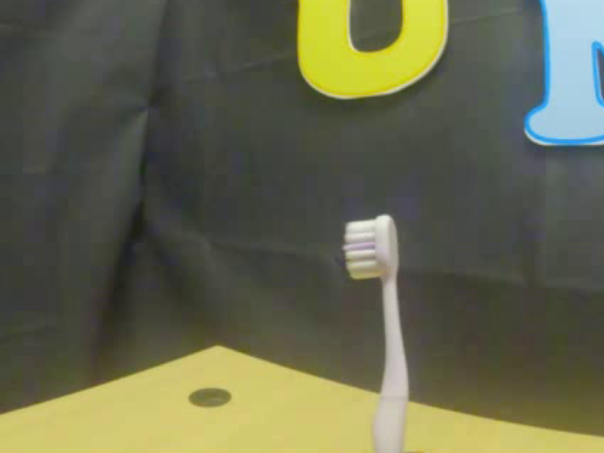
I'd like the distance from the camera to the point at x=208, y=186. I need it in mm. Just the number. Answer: 839
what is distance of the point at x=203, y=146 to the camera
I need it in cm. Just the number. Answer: 85.5
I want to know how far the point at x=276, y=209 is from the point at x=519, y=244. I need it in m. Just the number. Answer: 0.387
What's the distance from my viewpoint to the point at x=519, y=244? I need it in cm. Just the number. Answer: 48.7
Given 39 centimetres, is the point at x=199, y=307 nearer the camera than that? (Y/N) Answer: N
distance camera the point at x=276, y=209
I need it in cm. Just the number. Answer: 73.5
